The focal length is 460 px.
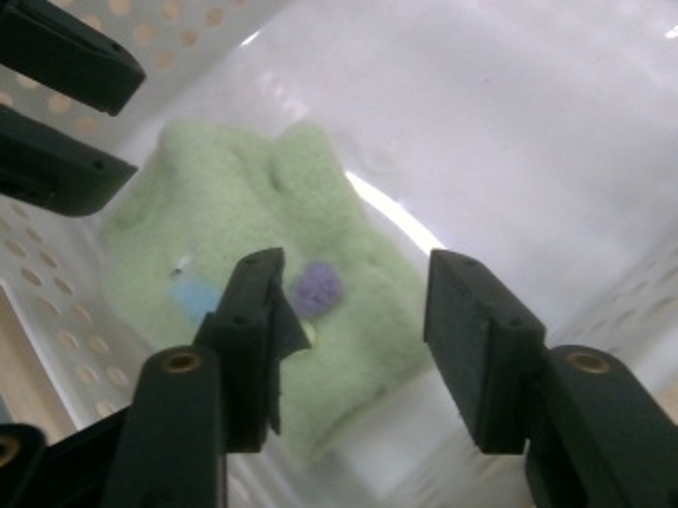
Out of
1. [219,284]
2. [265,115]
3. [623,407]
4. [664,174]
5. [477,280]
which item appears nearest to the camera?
[623,407]

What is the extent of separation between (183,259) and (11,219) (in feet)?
0.345

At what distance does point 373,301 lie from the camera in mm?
118

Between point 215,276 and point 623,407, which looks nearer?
point 623,407

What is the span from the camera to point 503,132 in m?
0.187

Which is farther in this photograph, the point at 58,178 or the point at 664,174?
the point at 664,174

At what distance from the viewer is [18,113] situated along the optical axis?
0.092m

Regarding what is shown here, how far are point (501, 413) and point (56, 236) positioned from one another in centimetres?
19.7

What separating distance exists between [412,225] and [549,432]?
12.0 cm

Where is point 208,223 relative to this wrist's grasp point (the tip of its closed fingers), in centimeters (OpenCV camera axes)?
(-3.5, -1.4, 0.0)

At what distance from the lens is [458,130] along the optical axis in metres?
0.191

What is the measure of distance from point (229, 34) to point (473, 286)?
19.2cm

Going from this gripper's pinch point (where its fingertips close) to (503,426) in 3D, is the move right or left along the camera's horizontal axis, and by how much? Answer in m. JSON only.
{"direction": "right", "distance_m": 0.023}

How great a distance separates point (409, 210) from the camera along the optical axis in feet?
0.601

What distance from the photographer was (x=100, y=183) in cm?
10.6

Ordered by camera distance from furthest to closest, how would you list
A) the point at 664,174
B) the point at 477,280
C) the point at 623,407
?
the point at 664,174 → the point at 477,280 → the point at 623,407

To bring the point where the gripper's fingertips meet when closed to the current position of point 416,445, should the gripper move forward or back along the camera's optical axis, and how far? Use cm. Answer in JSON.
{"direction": "forward", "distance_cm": 4.3}

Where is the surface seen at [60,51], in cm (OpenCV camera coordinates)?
(-8.4, -6.1, 13.4)

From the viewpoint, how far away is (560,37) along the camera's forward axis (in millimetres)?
196

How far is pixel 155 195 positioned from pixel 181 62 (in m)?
0.102

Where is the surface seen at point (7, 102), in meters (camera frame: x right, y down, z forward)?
(-0.130, -0.059, 0.172)

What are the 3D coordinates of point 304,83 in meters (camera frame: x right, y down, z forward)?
(-0.016, -0.078, 0.211)

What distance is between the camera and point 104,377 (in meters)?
0.158

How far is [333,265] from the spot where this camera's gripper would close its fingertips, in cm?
1.4

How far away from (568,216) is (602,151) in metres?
0.030

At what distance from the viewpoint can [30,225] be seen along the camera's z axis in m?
0.185

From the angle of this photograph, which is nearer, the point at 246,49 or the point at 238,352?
the point at 238,352
